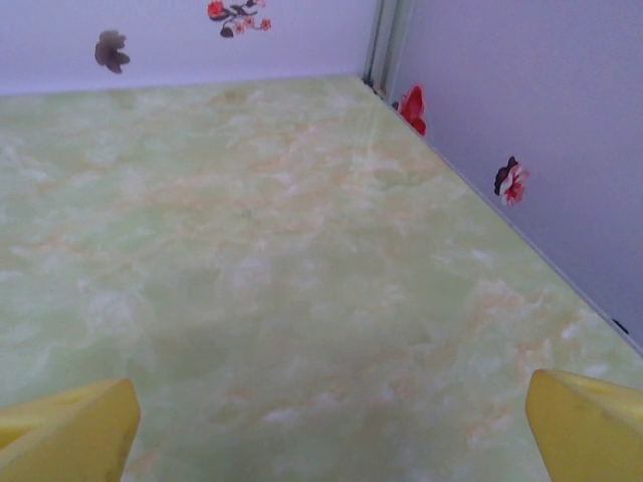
Depth to pixel (555, 356), please. Give it in centimeters.
=> 22.0 centimeters
Depth to pixel (229, 376), please. Give it in centimeters.
=> 19.2 centimeters
Depth to pixel (520, 172), please. Give it in centimeters.
=> 36.3 centimeters
Depth to pixel (383, 212), please. Give it in centimeters.
=> 29.6 centimeters
Depth to pixel (93, 225), please. Give it in centimeters.
=> 25.5 centimeters
Depth to pixel (207, 156), please. Give it in centimeters.
=> 32.4 centimeters
Checking: how far is pixel (533, 335) from my camera right now? Give it in centimeters.
=> 22.9 centimeters
